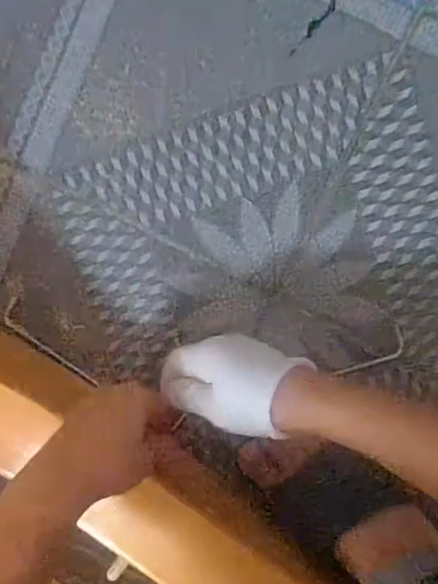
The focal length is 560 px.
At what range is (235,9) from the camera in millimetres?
505

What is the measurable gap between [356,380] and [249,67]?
0.28 m

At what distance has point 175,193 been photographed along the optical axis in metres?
0.51

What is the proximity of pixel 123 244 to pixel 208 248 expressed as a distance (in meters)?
0.08

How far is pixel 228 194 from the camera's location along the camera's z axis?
50.5 centimetres

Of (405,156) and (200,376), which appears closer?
(200,376)

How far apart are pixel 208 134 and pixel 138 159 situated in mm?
64

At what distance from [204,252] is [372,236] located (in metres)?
0.15

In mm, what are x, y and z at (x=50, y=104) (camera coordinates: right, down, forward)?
(-146, -159, 519)

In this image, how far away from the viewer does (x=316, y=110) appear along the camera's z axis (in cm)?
49.7

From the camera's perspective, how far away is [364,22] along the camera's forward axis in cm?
49.3

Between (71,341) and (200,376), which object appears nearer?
(200,376)

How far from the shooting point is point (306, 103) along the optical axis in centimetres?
49.8

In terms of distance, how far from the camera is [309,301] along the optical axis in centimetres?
49.9

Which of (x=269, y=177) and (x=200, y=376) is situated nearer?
(x=200, y=376)

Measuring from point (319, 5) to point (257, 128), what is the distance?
0.11 metres

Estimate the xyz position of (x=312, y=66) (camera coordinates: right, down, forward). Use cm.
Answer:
(7.8, -18.5, 49.8)

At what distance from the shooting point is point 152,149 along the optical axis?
510mm

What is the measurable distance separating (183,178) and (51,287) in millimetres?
154

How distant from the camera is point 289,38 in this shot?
50.0cm

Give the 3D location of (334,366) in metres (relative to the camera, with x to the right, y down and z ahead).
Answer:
(0.103, 0.067, 0.496)
